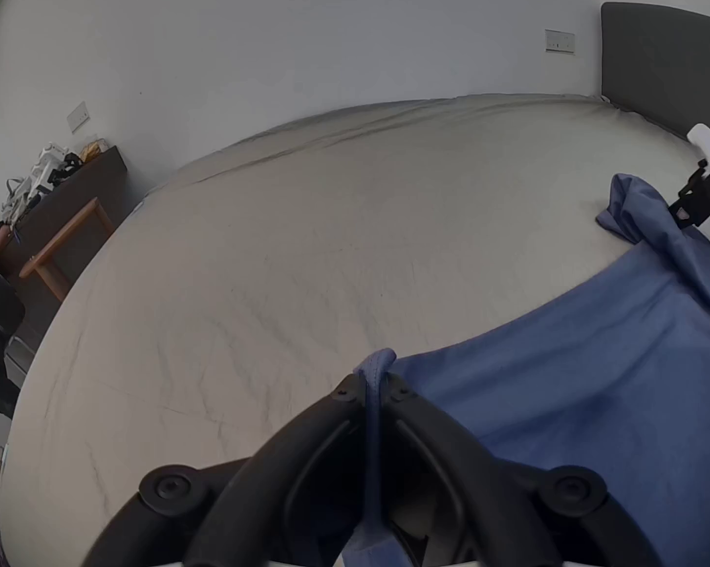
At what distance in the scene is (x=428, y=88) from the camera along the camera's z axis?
2.739 feet

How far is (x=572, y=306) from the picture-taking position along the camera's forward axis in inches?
7.94

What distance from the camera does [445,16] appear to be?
0.626 meters

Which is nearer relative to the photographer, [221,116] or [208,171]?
[208,171]

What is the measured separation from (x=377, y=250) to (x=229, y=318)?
18.9 cm

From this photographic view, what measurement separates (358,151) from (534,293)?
49.7 cm

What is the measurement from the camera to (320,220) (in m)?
0.398

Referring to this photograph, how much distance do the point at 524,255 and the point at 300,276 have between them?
25.5 cm

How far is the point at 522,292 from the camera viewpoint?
234 mm

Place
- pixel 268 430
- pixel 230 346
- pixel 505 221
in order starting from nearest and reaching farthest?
1. pixel 268 430
2. pixel 230 346
3. pixel 505 221

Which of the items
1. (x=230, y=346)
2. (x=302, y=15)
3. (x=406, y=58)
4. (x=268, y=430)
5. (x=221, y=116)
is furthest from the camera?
(x=221, y=116)

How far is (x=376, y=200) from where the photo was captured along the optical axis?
15.91 inches

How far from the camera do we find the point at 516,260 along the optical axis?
26.2 centimetres

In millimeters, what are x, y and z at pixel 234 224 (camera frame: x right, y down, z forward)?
(-214, -100, 454)

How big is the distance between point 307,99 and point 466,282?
0.946 meters

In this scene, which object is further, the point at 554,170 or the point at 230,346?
the point at 554,170

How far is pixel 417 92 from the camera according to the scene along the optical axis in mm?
850

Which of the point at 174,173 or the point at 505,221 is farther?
the point at 174,173

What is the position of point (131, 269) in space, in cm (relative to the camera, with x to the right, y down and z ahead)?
(-45.9, -1.7, 45.1)

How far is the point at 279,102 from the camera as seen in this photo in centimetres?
85.7

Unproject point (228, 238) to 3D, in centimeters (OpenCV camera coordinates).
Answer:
(-20.8, -7.0, 42.3)

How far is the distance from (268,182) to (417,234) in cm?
38.3

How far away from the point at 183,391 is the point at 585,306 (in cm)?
39.6
